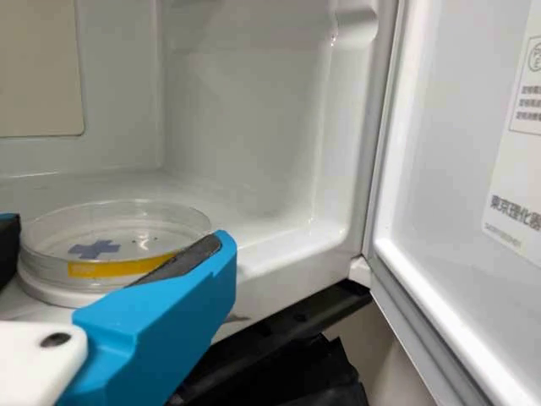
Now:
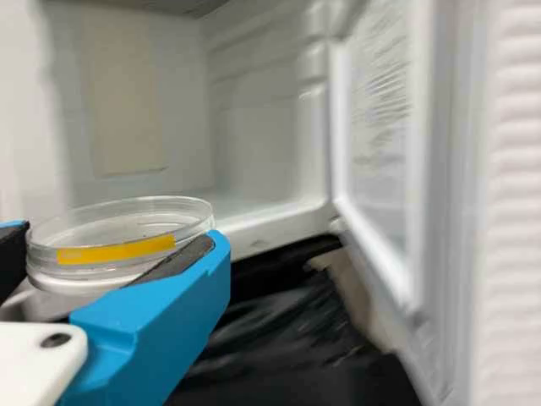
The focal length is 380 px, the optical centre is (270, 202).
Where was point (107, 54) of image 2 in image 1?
out of view
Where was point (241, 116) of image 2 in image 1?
[212, 63]
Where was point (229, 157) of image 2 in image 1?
[187, 127]
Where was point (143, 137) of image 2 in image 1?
[41, 79]
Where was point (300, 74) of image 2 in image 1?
[338, 1]
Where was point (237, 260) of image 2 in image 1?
hidden
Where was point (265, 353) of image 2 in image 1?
out of view
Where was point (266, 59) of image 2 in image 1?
out of view
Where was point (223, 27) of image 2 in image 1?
out of view
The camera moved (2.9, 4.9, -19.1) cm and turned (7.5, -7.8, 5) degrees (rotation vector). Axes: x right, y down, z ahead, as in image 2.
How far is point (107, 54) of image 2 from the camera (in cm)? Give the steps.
In image 1: out of view, so can't triangulate
Depth ≈ 50.5 cm
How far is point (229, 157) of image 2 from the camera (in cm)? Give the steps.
In image 1: (187, 127)
Lens distortion: small
Corrected for the turn = (187, 127) rotated by (-7.5, 7.8, -5) degrees = (237, 184)
Disparity in y = 184 − 157 = 27 px
Pixels from centre = 184 − 202 = -18 px
Depth = (focal length × move down − pixels from centre × move ahead) / disparity = (380 × 4.9 − (-18) × (-19.1)) / 27 = (1862 − 343.8) / 27 = 1518.2 / 27 = 56.2 cm
